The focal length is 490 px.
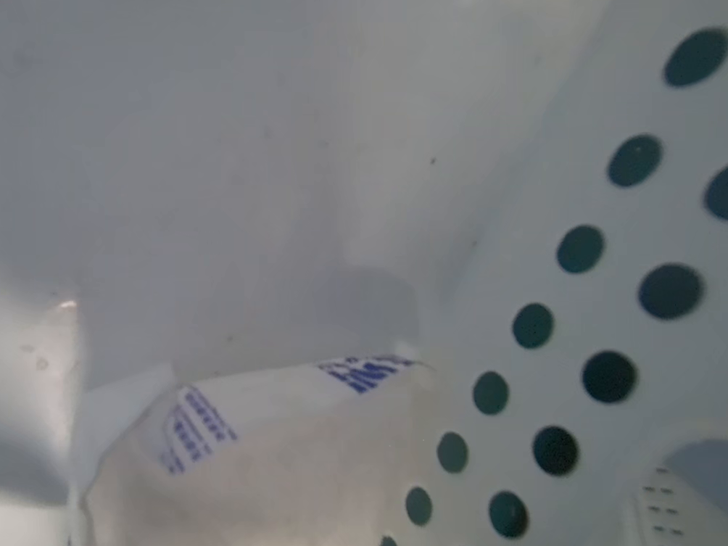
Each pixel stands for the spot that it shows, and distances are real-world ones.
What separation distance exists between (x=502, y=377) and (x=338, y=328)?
0.03 meters

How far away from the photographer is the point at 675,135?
90 mm

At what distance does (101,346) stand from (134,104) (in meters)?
0.04

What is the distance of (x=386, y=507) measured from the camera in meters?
0.10

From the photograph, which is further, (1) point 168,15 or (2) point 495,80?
(2) point 495,80

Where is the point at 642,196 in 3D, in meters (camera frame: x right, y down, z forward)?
(0.041, -0.011, 0.091)

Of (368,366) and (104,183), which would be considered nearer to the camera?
(104,183)

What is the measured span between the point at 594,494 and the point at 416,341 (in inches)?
1.70

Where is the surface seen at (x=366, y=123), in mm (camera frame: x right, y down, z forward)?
(-1, -24, 90)

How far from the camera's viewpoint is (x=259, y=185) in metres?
0.09

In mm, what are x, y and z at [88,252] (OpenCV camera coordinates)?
(-47, -3, 76)

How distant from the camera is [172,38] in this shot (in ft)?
0.23

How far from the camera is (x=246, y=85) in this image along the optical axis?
0.08m

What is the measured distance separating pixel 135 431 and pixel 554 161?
0.303 ft

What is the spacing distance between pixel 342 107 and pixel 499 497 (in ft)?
0.23

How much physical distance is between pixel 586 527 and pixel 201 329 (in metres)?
0.07

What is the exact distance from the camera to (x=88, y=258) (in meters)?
0.08

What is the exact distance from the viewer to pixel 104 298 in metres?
0.08

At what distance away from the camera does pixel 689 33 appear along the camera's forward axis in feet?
0.30

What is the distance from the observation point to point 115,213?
0.07 m
